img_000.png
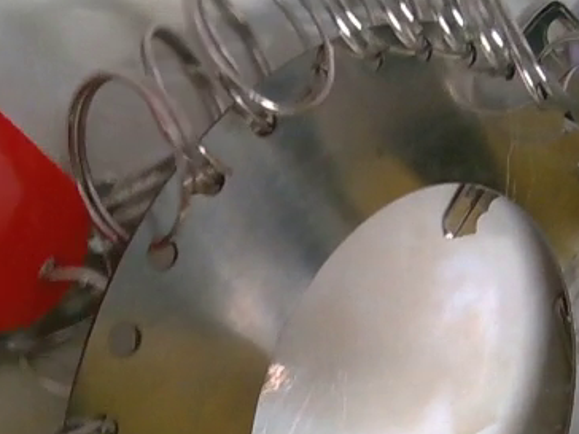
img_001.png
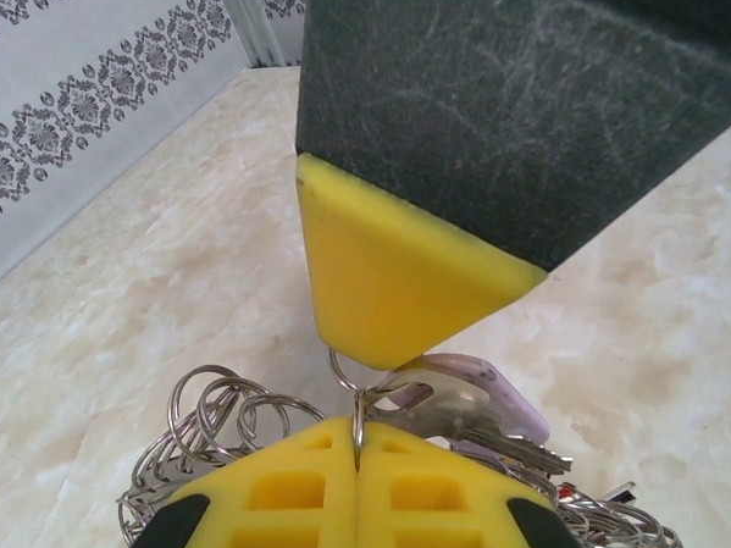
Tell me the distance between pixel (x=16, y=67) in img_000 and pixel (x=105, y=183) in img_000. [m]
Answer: Looks like 0.019 m.
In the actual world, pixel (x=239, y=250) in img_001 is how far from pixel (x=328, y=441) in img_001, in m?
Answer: Roughly 0.326 m.
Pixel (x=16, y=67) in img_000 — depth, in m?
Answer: It's 0.081 m away.
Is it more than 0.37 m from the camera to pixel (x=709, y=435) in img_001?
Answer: no
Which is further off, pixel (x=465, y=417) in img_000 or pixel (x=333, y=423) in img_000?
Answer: I'd go with pixel (x=465, y=417) in img_000.
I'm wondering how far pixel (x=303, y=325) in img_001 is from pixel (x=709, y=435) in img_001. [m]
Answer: They're about 0.221 m apart.
